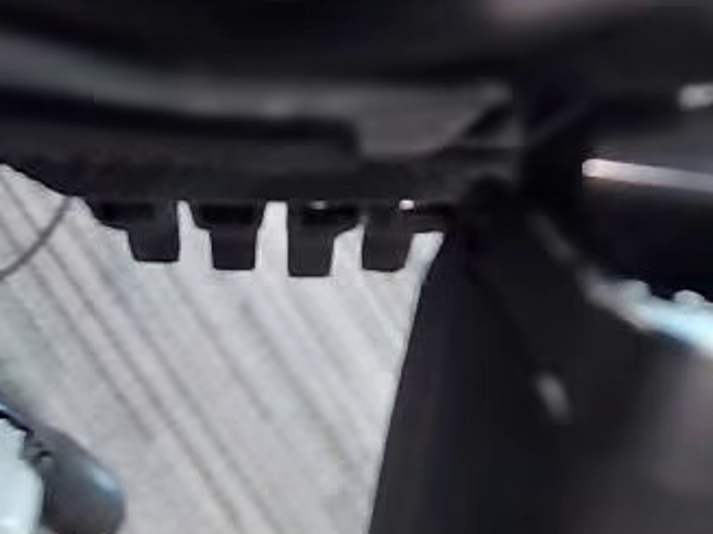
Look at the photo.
Judging by eye, the spot at pixel <68, 314> is 567 millimeters from the camera.
Judging by eye, the spot at pixel <535, 275> is 54 millimeters from the camera.
Judging by eye, the spot at pixel <81, 432> is 576 millimeters from the camera.
Judging by eye, the spot at pixel <611, 502> is 48 millimeters from the camera.
Judging by eye, the spot at pixel <448, 356> is 61 millimeters from the camera.
Judging by eye, the spot at pixel <278, 304> is 658 millimeters from the camera.
Looking through the camera, the spot at pixel <118, 513> is about 561 millimeters away.
